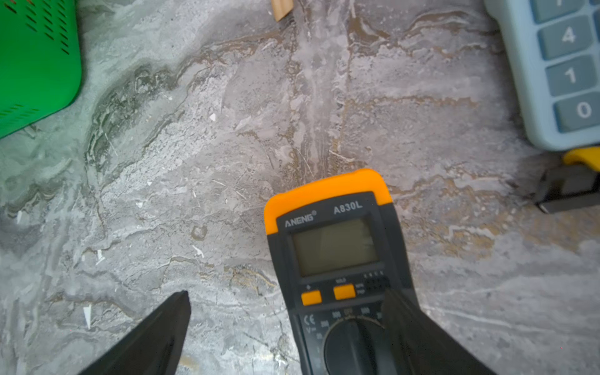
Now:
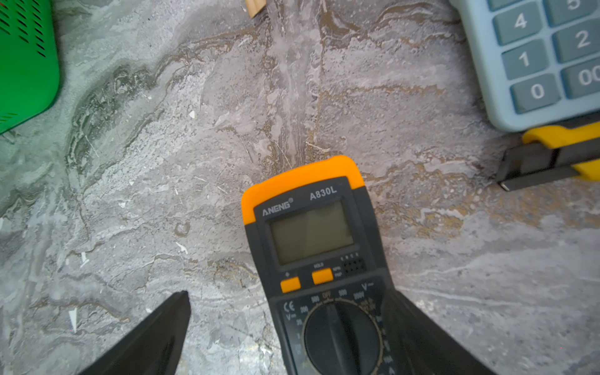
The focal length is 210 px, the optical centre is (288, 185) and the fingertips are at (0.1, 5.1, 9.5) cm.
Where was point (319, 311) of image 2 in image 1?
[340, 327]
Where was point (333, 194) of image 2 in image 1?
[359, 209]
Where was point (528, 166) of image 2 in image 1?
[569, 188]
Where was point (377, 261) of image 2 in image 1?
[403, 281]
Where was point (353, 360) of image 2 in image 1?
out of view
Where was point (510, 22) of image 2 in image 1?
[557, 36]
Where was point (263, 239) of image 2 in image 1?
[285, 250]
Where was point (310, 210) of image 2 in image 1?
[334, 224]
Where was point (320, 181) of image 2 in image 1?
[345, 195]
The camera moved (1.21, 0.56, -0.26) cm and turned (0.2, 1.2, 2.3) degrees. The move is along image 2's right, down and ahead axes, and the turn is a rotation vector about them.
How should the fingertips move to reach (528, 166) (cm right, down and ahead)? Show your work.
Same point in image 1: (569, 188)
Lens distortion: small
Corrected for the turn = (569, 188) rotated by (-0.2, -1.2, -2.3) degrees = (557, 178)
Parallax in x = 557 - 528 = 29 px
Pixels from centre = 557 - 288 = 269 px
Depth = (focal length * move right - pixels from centre * move ahead) / parallax = (210 * 1.21 - 269 * (-0.26)) / 29 = (254.1 - (-69.94)) / 29 = 324.04 / 29 = 11.2 cm
Right of the camera ~ 12.9 cm
Down from the camera ~ -0.9 cm
From the fingertips = (right, down, depth) - fingertips = (12.9, -0.9, 11.2) - (0.1, 5.1, 9.5) = (12.8, -6.0, 1.7) cm
Between the fingers? no
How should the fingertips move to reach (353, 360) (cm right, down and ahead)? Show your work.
Same point in image 1: out of view, so can't triangulate
Depth ~ 9.9 cm
Right of the camera ~ 3.1 cm
Down from the camera ~ 7.8 cm
From the fingertips = (right, down, depth) - fingertips = (3.1, 7.8, 9.9) - (0.1, 5.1, 9.5) = (3.0, 2.7, 0.4) cm
Between the fingers? no
